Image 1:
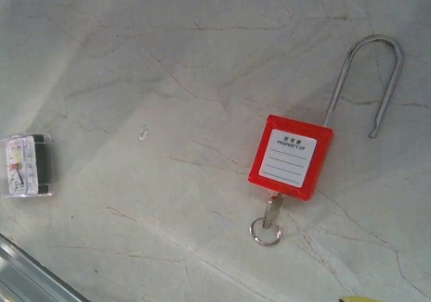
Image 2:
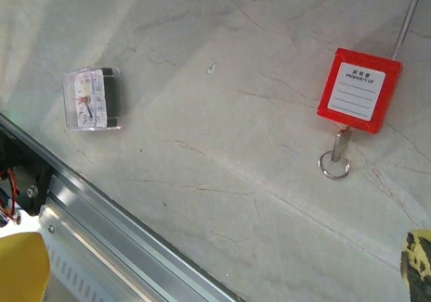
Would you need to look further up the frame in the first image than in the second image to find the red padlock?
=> no
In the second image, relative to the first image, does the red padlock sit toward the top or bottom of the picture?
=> top
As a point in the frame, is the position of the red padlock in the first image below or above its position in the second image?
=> below
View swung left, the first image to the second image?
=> yes
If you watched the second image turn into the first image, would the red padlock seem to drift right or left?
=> left
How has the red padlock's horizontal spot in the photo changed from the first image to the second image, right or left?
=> right
